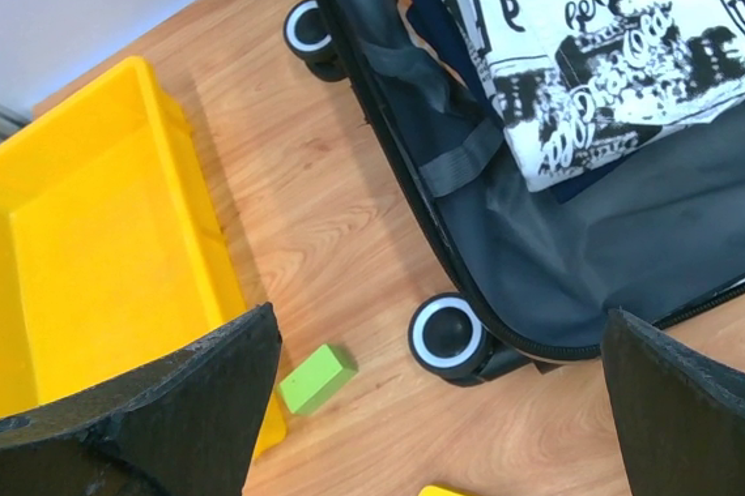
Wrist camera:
> Sliding the small green block located at (326, 372) away from the black wheel located at (456, 347)? Push it right or left, as the camera sees it?
left
> If a sheet slid horizontally across the camera's lens and covered the small green block located at (326, 372) before the black wheel located at (456, 347), which side did it come in from, right or left?
left
